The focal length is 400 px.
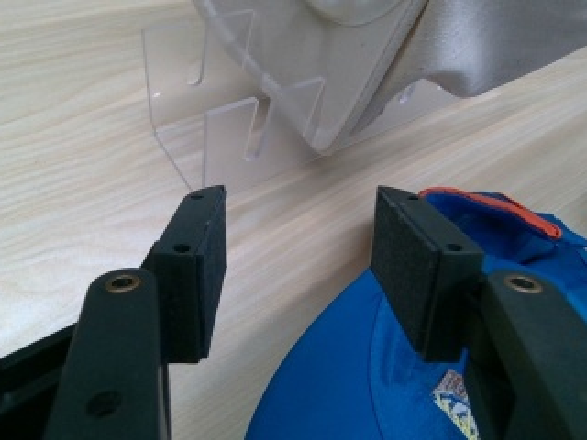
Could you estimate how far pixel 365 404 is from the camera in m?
0.17

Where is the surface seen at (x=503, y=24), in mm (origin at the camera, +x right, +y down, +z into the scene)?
(69, -64, 133)

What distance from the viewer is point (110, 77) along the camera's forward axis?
0.849 ft

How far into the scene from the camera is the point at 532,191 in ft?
0.92

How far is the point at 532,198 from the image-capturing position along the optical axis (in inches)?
10.93

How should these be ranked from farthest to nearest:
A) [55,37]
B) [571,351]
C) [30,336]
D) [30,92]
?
[55,37], [30,92], [30,336], [571,351]

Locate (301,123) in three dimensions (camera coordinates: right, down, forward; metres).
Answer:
(0.004, -0.051, 0.211)

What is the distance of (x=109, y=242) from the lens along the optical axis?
194 mm

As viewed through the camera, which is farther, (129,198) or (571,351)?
(129,198)

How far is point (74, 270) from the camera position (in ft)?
0.60

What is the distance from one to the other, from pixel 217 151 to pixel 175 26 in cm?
6.8

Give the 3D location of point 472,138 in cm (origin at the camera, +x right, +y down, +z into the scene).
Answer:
(13.3, -6.1, 30.3)

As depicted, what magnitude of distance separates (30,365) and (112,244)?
0.14 metres

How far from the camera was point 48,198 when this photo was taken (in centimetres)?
20.0

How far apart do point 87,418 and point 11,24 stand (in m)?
0.32

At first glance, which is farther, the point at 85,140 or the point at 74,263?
the point at 85,140

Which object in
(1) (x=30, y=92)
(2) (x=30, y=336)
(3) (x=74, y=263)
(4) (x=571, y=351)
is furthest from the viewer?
(1) (x=30, y=92)

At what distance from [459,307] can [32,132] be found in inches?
9.47

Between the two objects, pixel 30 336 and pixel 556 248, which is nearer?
pixel 30 336

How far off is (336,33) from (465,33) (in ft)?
0.24

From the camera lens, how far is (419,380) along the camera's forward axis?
0.18m

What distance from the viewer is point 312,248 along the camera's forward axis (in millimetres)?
217

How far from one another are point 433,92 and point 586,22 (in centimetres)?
13.7
